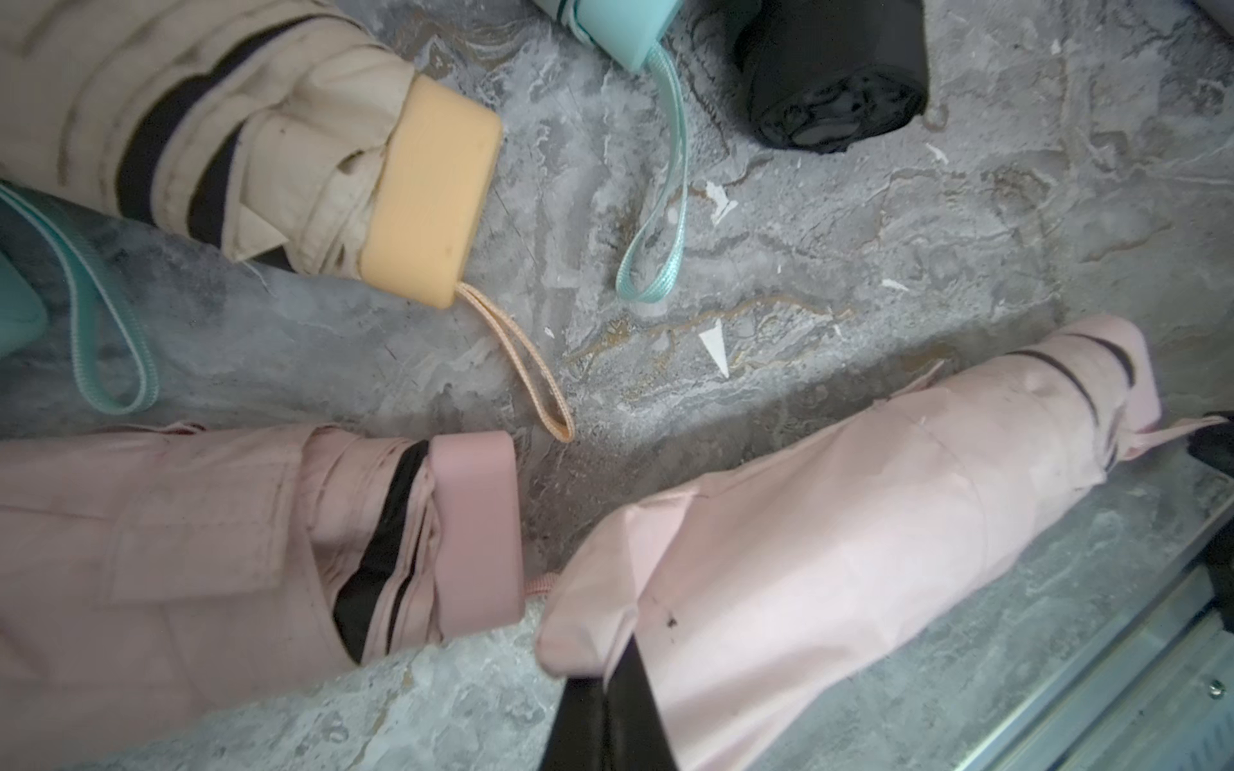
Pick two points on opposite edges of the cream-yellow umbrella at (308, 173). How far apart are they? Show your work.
True span ≈ 5.5 cm
Opposite edges: (268, 259), (372, 38)
Span in pixels = √((372 - 268)² + (259 - 38)²) = 244 px
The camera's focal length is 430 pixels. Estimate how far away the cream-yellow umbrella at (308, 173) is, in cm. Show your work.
Depth = focal length × true span / span in pixels = 430 × 5.5 / 244 = 9.7 cm
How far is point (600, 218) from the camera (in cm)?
14.6
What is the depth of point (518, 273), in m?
0.141
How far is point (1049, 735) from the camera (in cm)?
21.5
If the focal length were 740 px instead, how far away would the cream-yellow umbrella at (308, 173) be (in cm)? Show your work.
Depth = focal length × true span / span in pixels = 740 × 5.5 / 244 = 16.7 cm
